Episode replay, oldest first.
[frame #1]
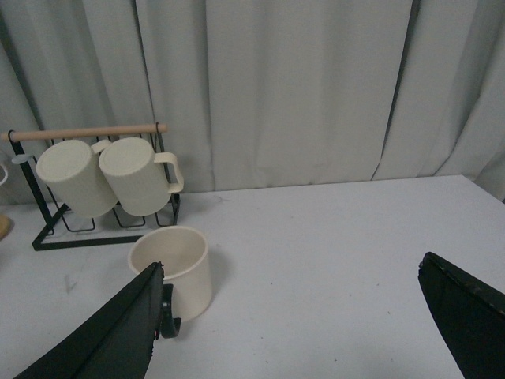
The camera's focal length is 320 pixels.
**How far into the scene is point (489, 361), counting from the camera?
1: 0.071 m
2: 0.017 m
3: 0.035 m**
1

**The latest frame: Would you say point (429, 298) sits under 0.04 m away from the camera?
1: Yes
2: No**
2

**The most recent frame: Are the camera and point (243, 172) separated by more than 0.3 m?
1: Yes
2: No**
1

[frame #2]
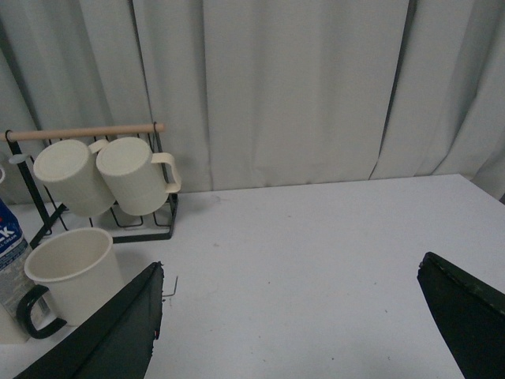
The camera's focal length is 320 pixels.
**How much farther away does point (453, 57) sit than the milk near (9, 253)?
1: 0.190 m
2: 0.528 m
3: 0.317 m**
1

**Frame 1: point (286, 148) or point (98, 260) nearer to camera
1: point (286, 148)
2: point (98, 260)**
2

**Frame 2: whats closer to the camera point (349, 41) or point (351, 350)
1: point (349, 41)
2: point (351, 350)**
2

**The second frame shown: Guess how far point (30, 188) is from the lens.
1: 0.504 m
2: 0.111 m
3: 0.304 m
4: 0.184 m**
1

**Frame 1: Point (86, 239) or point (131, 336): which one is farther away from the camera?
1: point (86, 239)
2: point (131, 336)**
1

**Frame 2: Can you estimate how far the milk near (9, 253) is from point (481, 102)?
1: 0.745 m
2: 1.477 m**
1

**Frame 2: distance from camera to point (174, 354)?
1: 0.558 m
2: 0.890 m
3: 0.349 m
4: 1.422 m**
3

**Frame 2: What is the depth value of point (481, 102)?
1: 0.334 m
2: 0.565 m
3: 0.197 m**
2

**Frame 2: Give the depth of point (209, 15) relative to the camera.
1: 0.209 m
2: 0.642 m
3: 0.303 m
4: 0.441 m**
4

